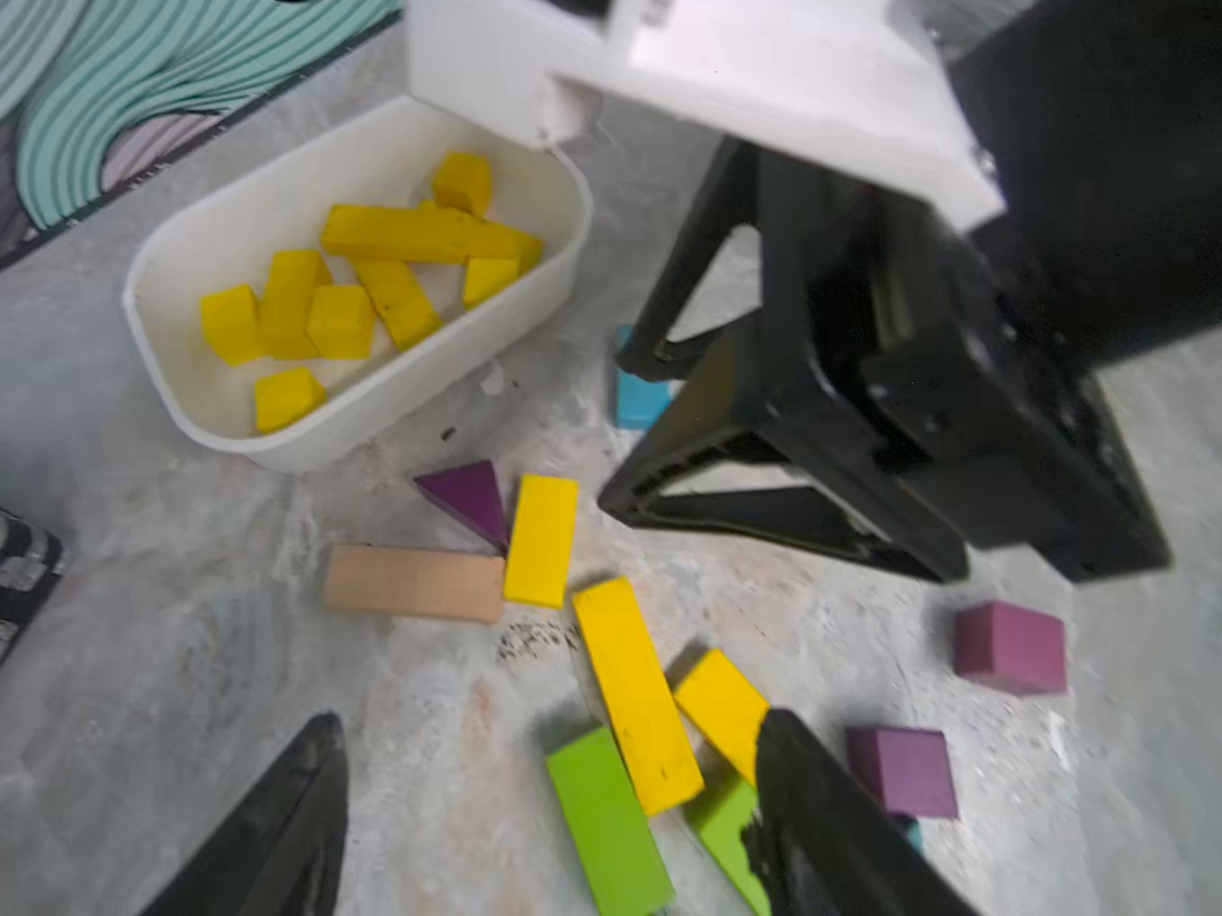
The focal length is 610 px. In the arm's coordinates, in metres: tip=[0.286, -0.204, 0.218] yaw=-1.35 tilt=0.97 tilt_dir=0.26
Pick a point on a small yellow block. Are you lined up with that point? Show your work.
Small yellow block: at (612, 625)
Going straight down, the gripper lands at: (577, 738)
Offset right in the image ≈ 0.017 m
Offset up in the image ≈ 0.043 m
Image right, in the arm's axes = (cos(yaw), sin(yaw)) = (cos(-1.35), sin(-1.35)) = (0.219, -0.976)
Image up, in the arm's axes = (-sin(yaw), cos(yaw)) = (0.976, 0.219)
Move = offset right · image right + offset up · image up = 0.017 · (0.219, -0.976) + 0.043 · (0.976, 0.219) = (0.046, -0.007) m
Goal = tip + move = (0.286, -0.204) + (0.046, -0.007) = (0.332, -0.211) m
Distance to move = √(0.046² + (-0.007)²) = 0.047 m
Lined up (within 0.02 m)? 0.047 ≥ 0.02, so no
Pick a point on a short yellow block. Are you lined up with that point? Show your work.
Short yellow block: at (229, 310)
Going straight down, the gripper lands at: (577, 738)
Offset right in the image ≈ -0.200 m
Offset up in the image ≈ 0.207 m
Image right, in the arm's axes = (cos(yaw), sin(yaw)) = (cos(-1.35), sin(-1.35)) = (0.219, -0.976)
Image up, in the arm's axes = (-sin(yaw), cos(yaw)) = (0.976, 0.219)
Move = offset right · image right + offset up · image up = -0.200 · (0.219, -0.976) + 0.207 · (0.976, 0.219) = (0.158, 0.241) m
Goal = tip + move = (0.286, -0.204) + (0.158, 0.241) = (0.444, 0.037) m
Distance to move = √(0.158² + 0.241²) = 0.288 m
Lined up (within 0.02 m)? 0.288 ≥ 0.02, so no
